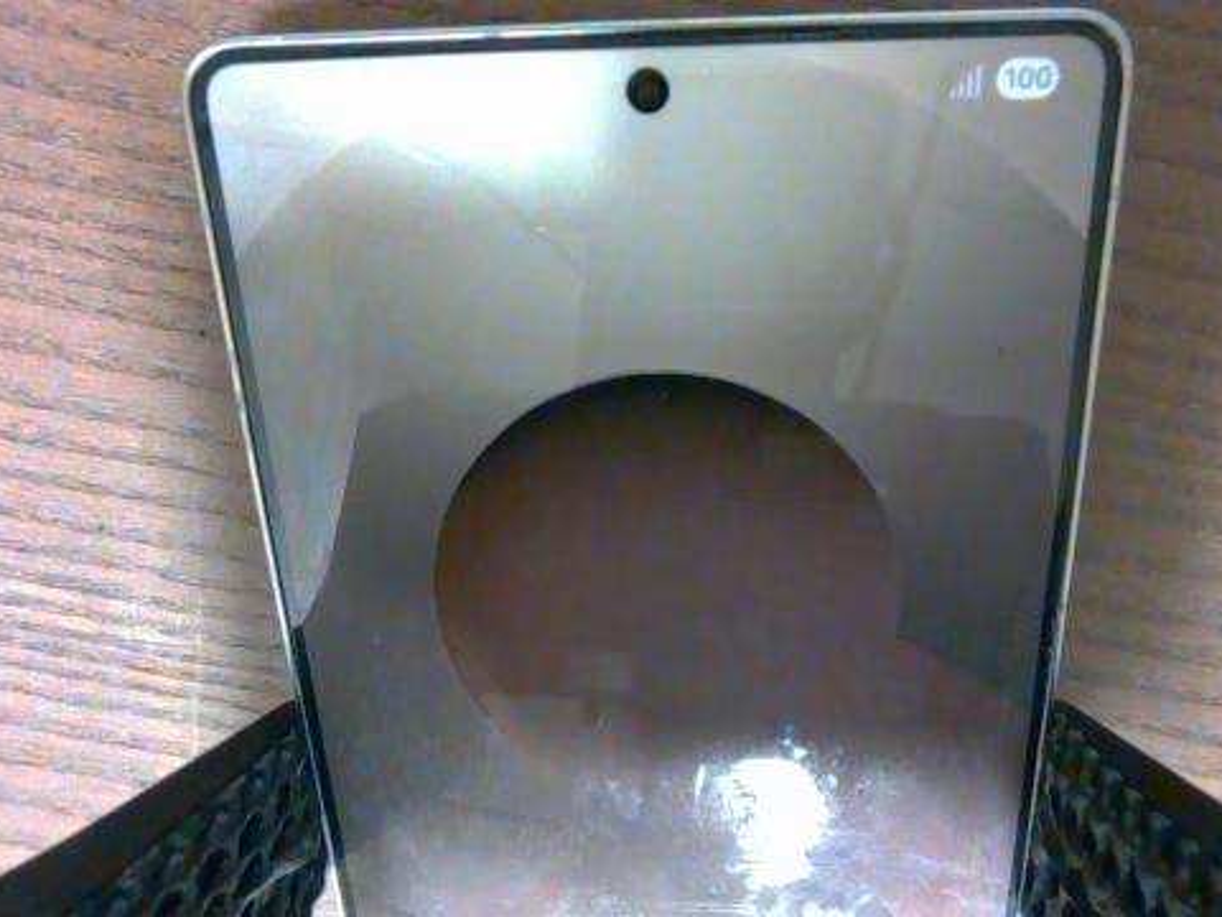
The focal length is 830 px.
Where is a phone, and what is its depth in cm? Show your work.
Location: (663, 271)
Edge pixels: (253, 472), (1083, 461)
Apparent size = sqrt((1083 - 253)^2 + (472 - 461)^2) = 830 px
Physical size ≈ 8.4 cm
Distance = focal length * physical size / apparent size = 830 * 8.4 / 830 = 8.4 cm
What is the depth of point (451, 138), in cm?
7.3
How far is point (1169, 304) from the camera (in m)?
0.08
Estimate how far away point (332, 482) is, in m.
0.08
